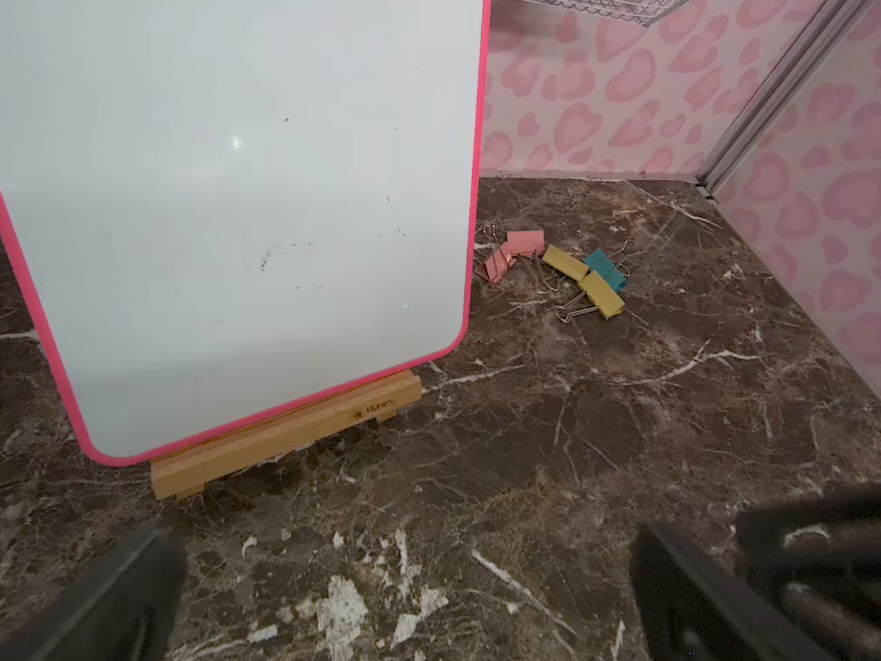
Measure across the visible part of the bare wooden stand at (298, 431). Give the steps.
Real span ≈ 18.6 cm
Edge pixels: (152, 484), (421, 388)
Span in pixels = sqrt((421 - 152)^2 + (484 - 388)^2) = 286 px
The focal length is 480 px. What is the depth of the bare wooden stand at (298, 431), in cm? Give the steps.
Distance = focal length * real span / span in pixels = 480 * 18.6 / 286 = 31.2 cm
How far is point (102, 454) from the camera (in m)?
0.287
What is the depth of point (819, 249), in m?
0.673
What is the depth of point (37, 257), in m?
0.235
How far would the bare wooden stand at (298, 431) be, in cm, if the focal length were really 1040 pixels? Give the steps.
Distance = focal length * real span / span in pixels = 1040 * 18.6 / 286 = 67.6 cm
